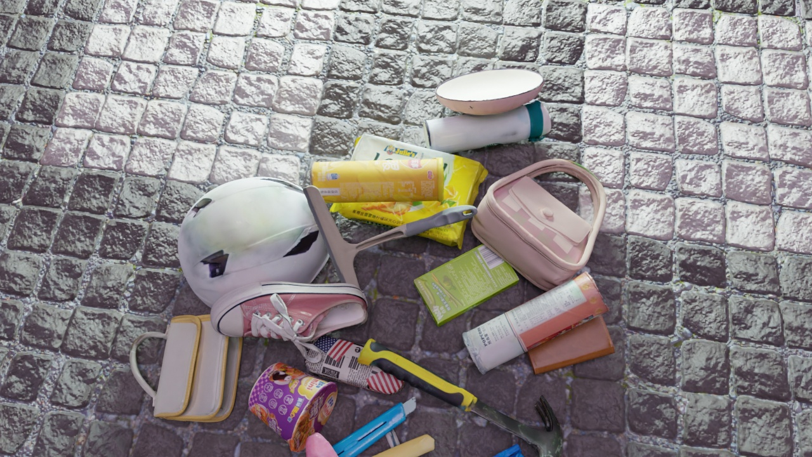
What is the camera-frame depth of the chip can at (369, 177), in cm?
94.2
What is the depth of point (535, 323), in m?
0.86
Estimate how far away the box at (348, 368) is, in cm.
92.4
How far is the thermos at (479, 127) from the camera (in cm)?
104.8
